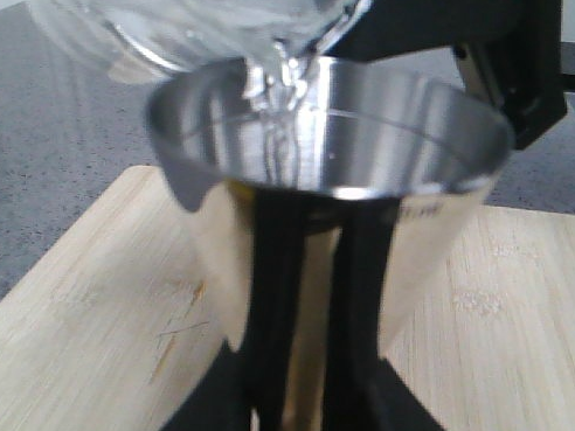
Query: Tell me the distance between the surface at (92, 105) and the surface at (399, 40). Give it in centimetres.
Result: Roughly 39.1 centimetres.
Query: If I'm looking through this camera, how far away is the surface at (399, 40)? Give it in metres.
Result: Roughly 0.113 metres.
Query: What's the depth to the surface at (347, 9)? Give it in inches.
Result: Roughly 4.2 inches.
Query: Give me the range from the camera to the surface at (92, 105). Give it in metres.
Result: Roughly 0.458 metres.
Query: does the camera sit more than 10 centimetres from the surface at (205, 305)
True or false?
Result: True.
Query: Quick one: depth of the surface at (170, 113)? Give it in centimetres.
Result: Roughly 9.5 centimetres.
